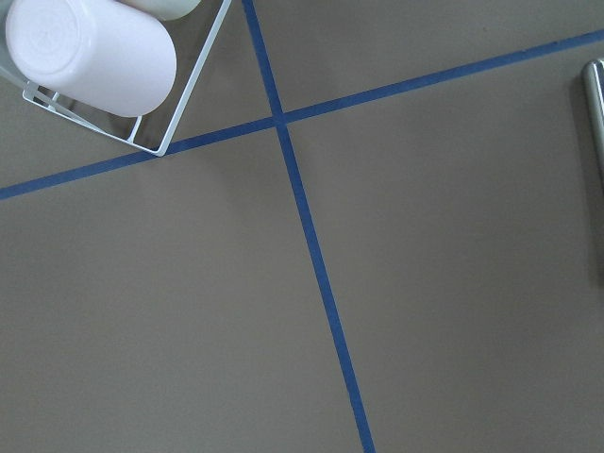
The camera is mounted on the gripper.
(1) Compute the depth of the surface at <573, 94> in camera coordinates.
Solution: It's roughly 40.2cm from the lens.
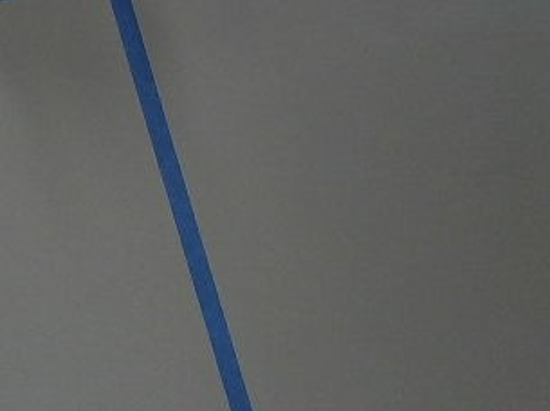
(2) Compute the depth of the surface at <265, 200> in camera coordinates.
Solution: It's roughly 40.9cm from the lens.
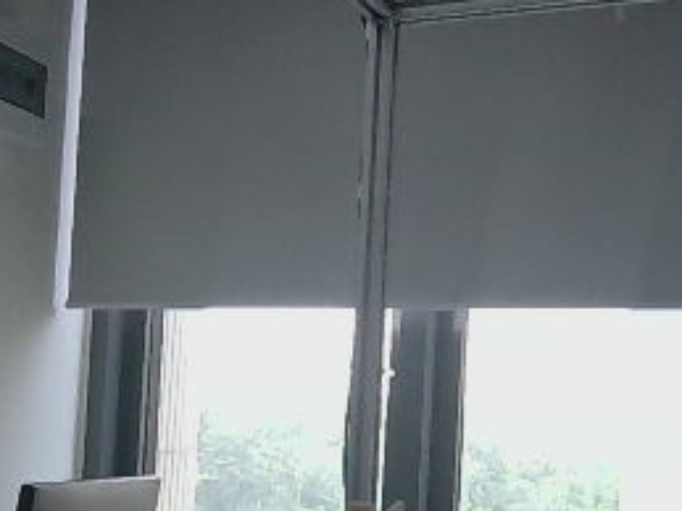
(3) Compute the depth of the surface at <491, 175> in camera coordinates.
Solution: It's roughly 275.6cm from the lens.
